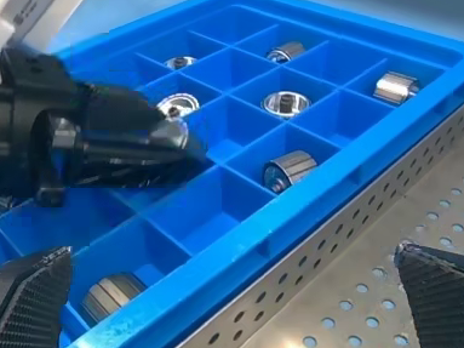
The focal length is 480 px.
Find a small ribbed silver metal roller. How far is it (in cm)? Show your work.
Pixel: (115, 291)
Edges: (86, 310), (135, 276)
Span in pixels = √((135 - 86)² + (310 - 276)²) = 60 px
True span ≈ 2.8 cm
Distance from the camera = focal length × true span / span in pixels = 480 × 2.8 / 60 = 22.4 cm
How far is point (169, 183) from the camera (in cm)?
27.6
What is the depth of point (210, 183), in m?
0.277
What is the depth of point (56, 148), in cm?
21.3
